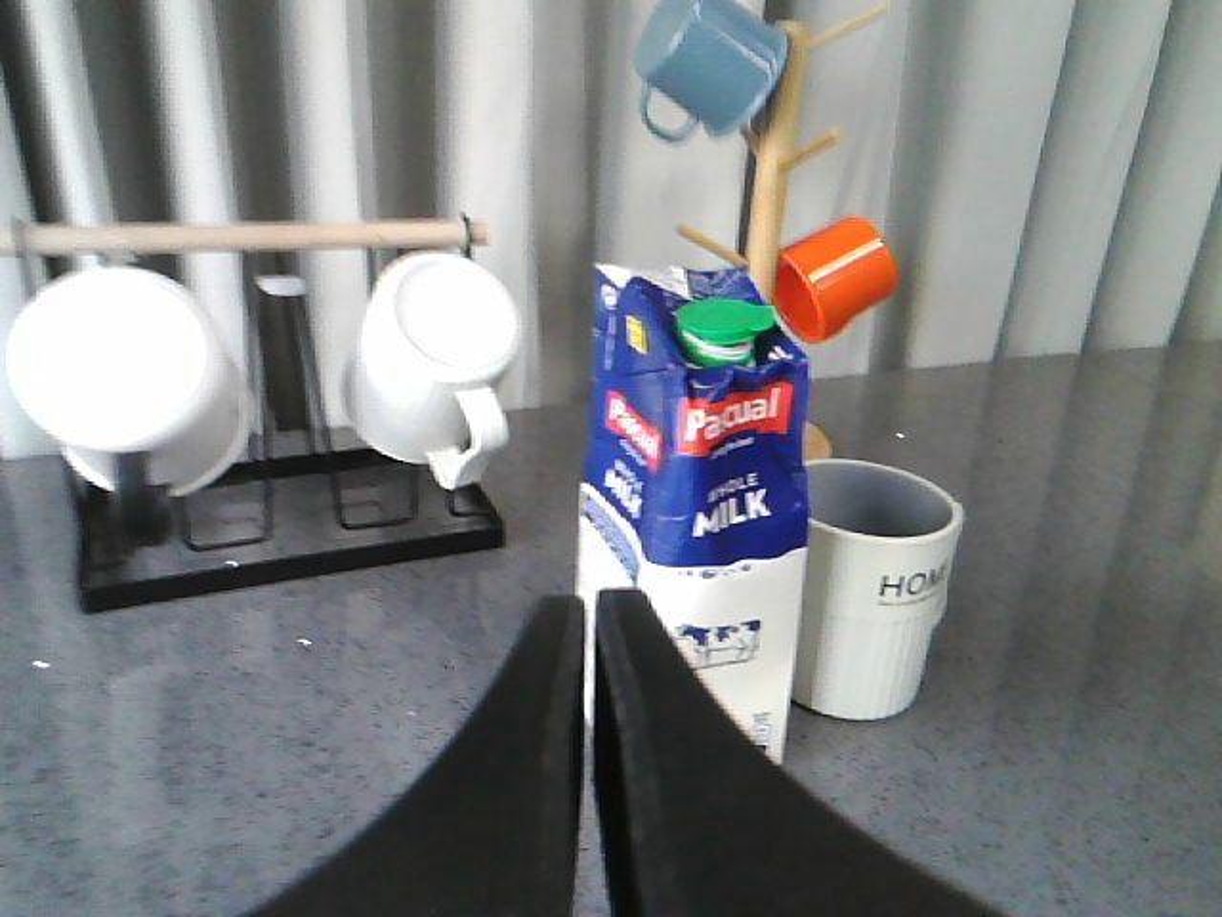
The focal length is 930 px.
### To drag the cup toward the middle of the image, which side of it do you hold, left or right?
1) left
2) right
1) left

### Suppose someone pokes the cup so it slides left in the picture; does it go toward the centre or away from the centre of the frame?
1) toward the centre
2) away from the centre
1) toward the centre

